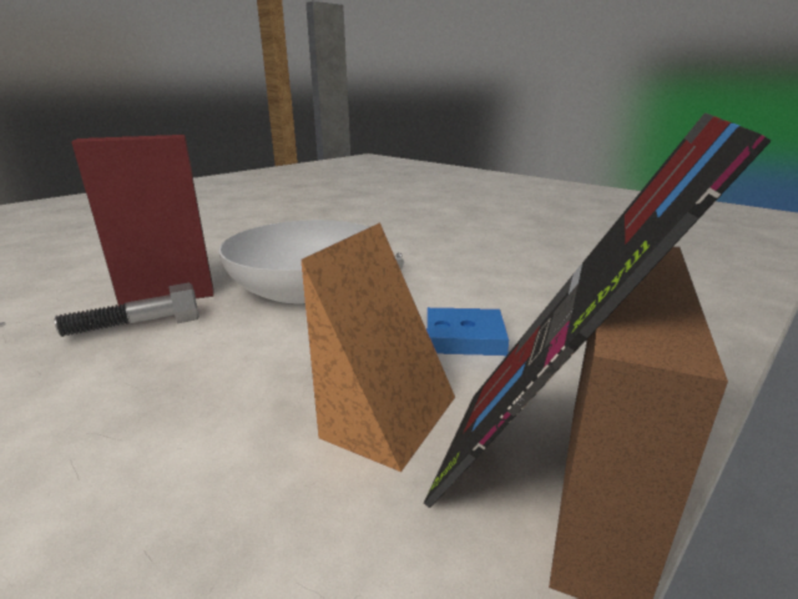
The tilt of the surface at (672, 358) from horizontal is 0 deg.
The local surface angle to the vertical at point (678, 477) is 0 deg.
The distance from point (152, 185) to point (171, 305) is 4.4 inches.
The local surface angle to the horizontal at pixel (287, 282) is 75 deg.
